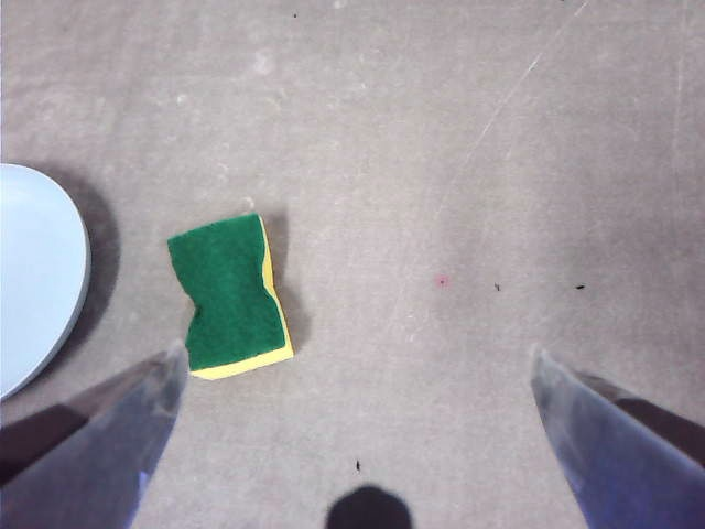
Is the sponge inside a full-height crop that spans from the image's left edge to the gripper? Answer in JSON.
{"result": "yes"}
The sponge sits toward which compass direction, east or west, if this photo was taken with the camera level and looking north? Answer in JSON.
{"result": "west"}
